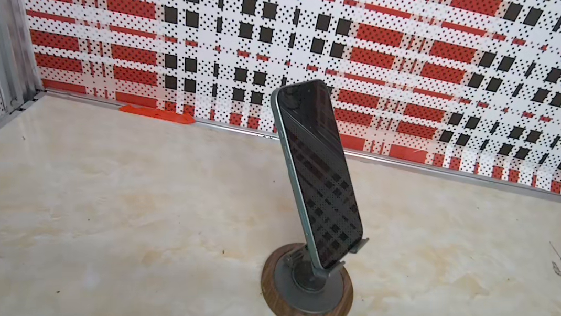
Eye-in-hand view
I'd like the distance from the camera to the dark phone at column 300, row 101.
29.5 centimeters.
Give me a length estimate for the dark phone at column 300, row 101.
14.7 centimeters.
